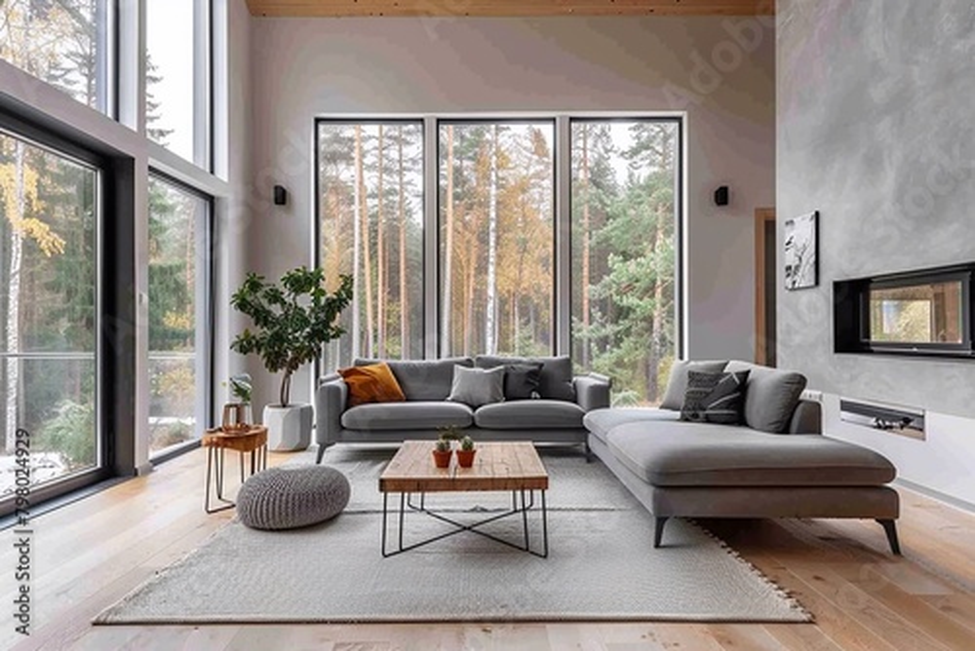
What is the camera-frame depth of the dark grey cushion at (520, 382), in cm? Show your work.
Opposite edges: (504, 381), (540, 381)
Physical size across the line of sight ≈ 29.3 cm
Apparent size = 540 - 504 = 36 px
Focal length ≈ 570 px
Depth = focal length · physical size / apparent size = 570 · 29.3 / 36 = 463.9 cm
